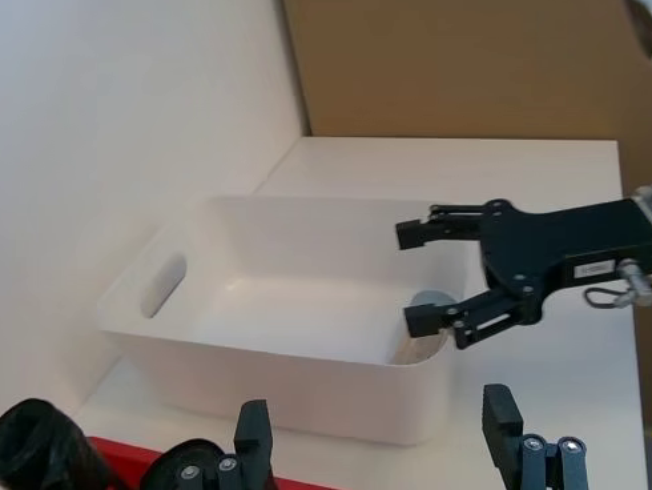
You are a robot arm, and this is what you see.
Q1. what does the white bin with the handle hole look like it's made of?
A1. it looks like it's made of smooth plastic.

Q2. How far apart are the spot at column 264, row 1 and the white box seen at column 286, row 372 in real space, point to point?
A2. Looks like 60.2 cm.

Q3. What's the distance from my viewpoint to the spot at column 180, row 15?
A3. Estimated at 61.5 cm.

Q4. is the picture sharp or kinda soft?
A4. it's a bit soft and grainy, but the main things are still easy to make out.

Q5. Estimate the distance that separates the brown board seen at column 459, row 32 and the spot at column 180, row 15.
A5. Around 37.5 cm.

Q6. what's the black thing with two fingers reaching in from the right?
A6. a robot gripper

